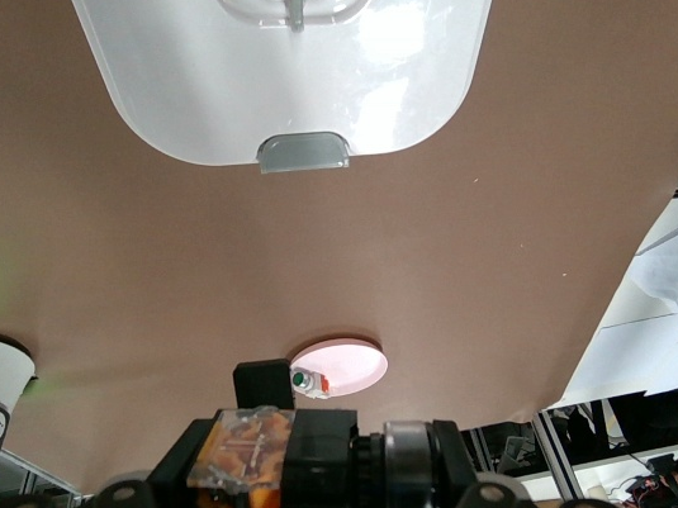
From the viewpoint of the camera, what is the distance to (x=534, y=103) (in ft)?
1.751

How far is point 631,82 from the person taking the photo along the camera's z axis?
53.0 centimetres

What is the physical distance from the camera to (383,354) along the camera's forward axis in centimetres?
85.8

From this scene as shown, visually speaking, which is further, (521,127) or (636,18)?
(521,127)

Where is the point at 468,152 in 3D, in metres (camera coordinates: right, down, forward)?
(0.151, -0.118, 0.572)

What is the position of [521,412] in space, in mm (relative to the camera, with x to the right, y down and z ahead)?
(461, 400, 1208)

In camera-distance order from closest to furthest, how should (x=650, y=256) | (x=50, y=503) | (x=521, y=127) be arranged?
(x=50, y=503), (x=521, y=127), (x=650, y=256)

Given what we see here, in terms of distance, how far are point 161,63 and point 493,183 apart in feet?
1.432

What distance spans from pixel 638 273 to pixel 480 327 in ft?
0.918

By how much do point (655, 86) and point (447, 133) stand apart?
237mm

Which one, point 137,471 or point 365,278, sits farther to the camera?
point 137,471

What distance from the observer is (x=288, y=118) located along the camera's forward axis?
12.99 inches

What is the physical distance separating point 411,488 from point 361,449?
1.7 cm

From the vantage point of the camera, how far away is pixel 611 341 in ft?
3.265

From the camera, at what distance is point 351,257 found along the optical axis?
678mm

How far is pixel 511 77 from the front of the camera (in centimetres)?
50.6

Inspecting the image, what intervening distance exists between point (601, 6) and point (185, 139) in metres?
0.407

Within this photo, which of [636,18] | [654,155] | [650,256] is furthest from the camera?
[650,256]

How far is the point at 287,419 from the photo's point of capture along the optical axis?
143 millimetres

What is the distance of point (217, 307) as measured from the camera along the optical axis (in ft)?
2.356

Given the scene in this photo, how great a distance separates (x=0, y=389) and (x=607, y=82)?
2.818 ft

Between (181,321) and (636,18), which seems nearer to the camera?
(636,18)

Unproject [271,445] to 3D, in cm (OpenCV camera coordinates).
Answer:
(-1.8, 5.2, 13.2)
